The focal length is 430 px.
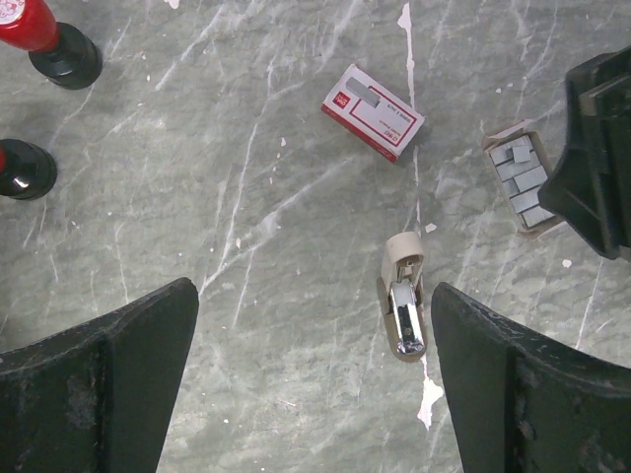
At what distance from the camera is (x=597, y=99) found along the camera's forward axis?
0.542 ft

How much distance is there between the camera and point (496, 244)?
32.4cm

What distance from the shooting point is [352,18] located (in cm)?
32.8

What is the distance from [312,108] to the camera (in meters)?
0.324

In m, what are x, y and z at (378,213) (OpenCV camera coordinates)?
(0.048, -0.018, 0.322)

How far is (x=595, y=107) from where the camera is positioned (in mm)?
168

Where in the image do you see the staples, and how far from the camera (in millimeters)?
(523, 177), 325 millimeters

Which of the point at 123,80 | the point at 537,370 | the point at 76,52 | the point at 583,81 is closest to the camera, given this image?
the point at 537,370

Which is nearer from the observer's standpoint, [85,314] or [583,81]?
[583,81]

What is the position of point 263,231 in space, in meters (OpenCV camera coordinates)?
(-0.038, -0.004, 0.319)

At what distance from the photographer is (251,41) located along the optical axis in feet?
1.067

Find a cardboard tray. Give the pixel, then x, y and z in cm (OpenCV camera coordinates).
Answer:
(503, 138), at (14.7, -7.7, 32.7)

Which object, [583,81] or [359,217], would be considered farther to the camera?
[359,217]

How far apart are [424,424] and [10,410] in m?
0.306

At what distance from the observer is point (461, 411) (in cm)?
11.2

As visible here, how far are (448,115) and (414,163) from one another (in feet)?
0.152

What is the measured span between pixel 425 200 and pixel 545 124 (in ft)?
0.379

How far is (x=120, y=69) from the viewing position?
0.322 m

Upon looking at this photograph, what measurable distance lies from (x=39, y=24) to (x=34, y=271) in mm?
167
